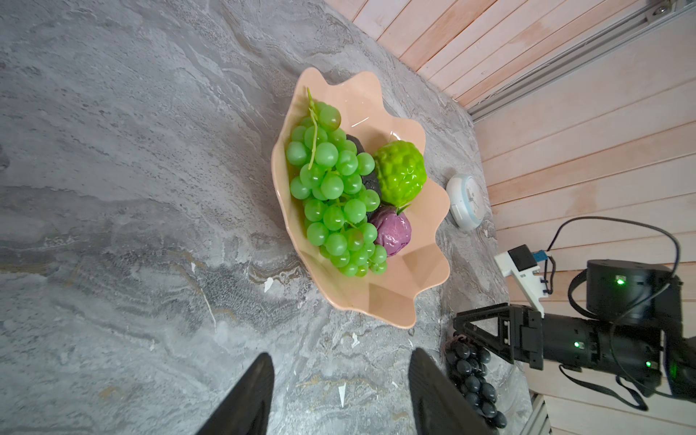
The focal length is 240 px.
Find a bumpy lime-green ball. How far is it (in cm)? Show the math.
Pixel: (400, 165)
Edges: (393, 141), (408, 202)
Size in the image = √((408 − 393)² + (202 − 141)²) = 63 px
Actual size ≈ 6.4 cm
Distance from the camera = focal length × actual size / size in the image = 240 × 6.4 / 63 = 24.4 cm
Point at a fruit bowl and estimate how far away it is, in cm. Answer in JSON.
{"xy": [382, 295], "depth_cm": 25.1}
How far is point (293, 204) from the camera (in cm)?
20.7
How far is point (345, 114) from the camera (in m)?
0.272
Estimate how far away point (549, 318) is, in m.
0.312
